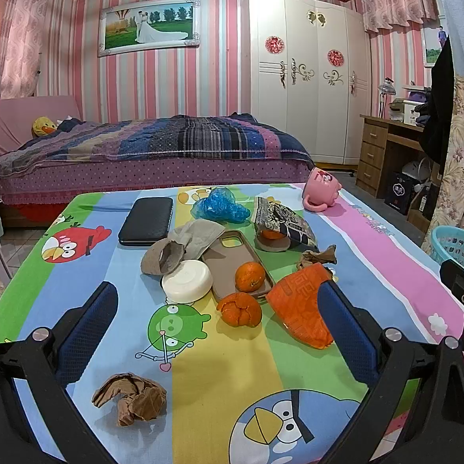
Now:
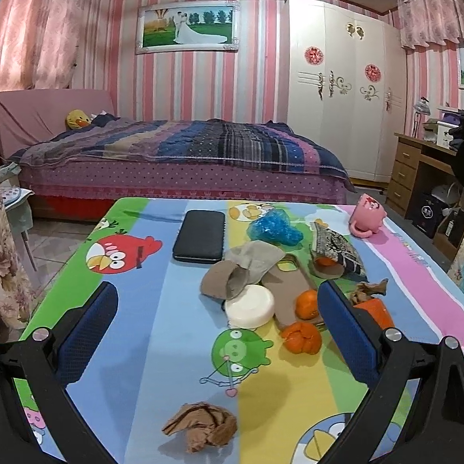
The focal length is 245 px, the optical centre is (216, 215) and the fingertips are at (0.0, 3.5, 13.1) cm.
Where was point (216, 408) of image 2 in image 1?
[140, 378]
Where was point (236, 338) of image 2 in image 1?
[173, 313]
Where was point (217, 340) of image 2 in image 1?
[154, 316]
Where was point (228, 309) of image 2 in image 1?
[165, 284]
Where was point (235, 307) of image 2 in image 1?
[171, 282]
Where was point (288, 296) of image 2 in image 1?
[230, 270]
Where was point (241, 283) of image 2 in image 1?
[177, 258]
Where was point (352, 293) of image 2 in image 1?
[297, 263]
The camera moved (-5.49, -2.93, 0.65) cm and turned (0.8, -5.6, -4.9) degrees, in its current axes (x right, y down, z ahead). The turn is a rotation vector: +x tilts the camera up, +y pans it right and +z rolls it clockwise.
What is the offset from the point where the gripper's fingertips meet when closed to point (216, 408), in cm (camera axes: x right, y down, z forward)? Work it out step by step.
In image 1: (140, 378)
Lens distortion: too large to triangulate
Depth ≈ 15.0 cm
Right of the camera ≈ 0.0 cm
Down from the camera ≈ 15.4 cm
From the fingertips = (right, down, depth) − fingertips = (0.0, 15.4, 15.0) − (0.0, 3.5, 13.1) = (0.0, 11.9, 1.9) cm
Is that point where the fingertips would close? no
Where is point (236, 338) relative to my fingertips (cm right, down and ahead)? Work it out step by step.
In image 1: (173, 313)
Lens distortion: too large to triangulate
Depth ≈ 25.1 cm
Right of the camera ≈ 2.3 cm
Down from the camera ≈ 13.9 cm
From the fingertips = (right, down, depth) − fingertips = (2.3, 13.9, 25.1) − (0.0, 3.5, 13.1) = (2.3, 10.4, 12.0) cm
Is that point where the fingertips would close? no
